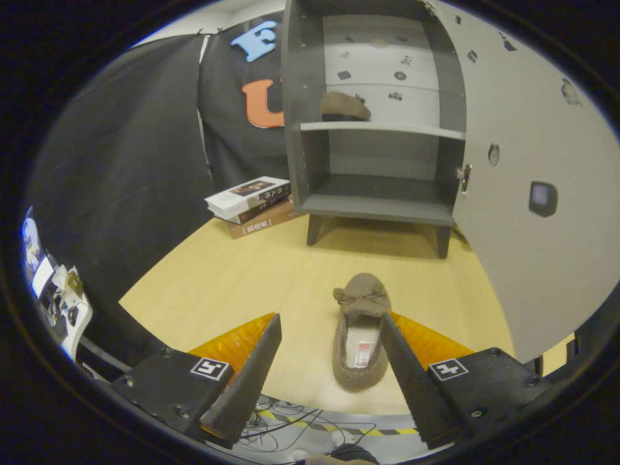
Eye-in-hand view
Can you tell how far the brown slipper near [360, 336] is from the camera? Use inches. A rough figure will do. Leave out the unit. 11
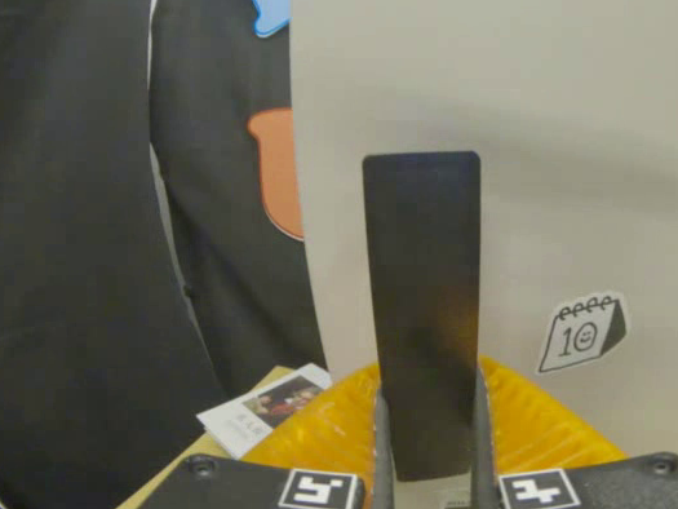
Can you tell how far the printed sheet near [262, 408] is from the camera? Use inches. A rough figure will do. Leave out the unit. 25
